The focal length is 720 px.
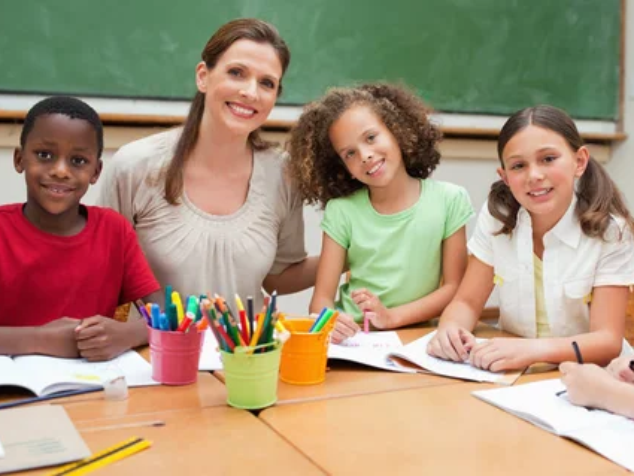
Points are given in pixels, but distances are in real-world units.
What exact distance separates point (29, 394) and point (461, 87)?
293cm

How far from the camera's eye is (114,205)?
189cm

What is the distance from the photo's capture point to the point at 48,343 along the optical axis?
50.6 inches

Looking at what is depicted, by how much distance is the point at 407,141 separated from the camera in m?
1.94

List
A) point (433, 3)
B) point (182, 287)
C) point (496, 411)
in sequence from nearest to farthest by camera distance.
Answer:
point (496, 411)
point (182, 287)
point (433, 3)

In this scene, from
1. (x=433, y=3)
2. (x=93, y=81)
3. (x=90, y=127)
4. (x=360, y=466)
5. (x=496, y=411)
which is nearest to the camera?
(x=360, y=466)

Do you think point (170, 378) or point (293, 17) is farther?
point (293, 17)

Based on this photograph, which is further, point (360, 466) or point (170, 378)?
point (170, 378)

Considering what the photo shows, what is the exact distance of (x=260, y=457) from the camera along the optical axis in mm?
894

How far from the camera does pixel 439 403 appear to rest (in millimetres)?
1127

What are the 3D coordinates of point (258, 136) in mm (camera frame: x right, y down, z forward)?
(-164, -287, 2051)

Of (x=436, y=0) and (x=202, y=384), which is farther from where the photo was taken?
(x=436, y=0)

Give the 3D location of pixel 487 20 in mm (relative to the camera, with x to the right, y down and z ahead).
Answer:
(860, -1102, 3644)

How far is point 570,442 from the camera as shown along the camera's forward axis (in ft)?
3.19

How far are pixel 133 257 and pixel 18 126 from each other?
139cm

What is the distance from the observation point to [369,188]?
1975 millimetres

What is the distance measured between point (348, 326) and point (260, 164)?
0.68m

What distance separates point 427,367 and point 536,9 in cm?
297

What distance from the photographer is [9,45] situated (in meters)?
2.65

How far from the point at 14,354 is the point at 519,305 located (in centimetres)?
106

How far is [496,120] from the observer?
370 cm

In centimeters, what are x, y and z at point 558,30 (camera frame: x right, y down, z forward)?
(128, -110, 381)

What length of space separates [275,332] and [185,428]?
7.9 inches
